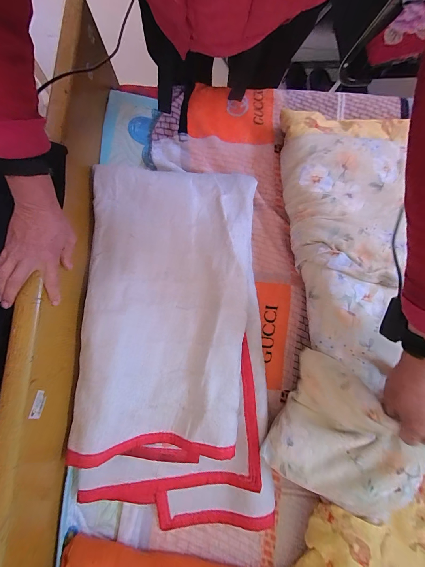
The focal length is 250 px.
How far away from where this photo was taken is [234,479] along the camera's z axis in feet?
1.712

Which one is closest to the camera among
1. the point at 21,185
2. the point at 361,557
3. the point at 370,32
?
the point at 21,185

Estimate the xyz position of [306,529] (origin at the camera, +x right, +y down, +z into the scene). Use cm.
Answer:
(17.8, 46.7, 51.6)

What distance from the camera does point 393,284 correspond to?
1.676 feet

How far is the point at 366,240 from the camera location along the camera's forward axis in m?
0.505

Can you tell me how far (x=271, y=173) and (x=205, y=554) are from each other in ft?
2.783

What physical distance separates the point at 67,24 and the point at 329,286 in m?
0.738

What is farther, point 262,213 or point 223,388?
point 262,213

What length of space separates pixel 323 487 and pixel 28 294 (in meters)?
0.592

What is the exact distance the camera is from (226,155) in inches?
24.37

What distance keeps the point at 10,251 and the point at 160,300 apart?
0.899 feet

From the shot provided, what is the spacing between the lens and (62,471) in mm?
481

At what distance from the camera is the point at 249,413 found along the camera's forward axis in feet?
1.727

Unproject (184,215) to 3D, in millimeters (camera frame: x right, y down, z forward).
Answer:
(-65, -157, 547)

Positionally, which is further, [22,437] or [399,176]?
[399,176]

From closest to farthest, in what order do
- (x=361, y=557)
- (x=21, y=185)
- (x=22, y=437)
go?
(x=21, y=185), (x=22, y=437), (x=361, y=557)

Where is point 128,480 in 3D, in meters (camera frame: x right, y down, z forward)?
(-0.170, 0.391, 0.513)

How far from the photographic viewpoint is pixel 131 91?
640 millimetres

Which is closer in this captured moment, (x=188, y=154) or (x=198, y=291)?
(x=198, y=291)

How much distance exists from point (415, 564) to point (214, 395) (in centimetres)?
49.9

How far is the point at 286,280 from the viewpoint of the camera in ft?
1.934

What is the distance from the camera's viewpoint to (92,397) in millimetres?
459

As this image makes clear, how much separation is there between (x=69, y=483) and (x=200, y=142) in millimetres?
803
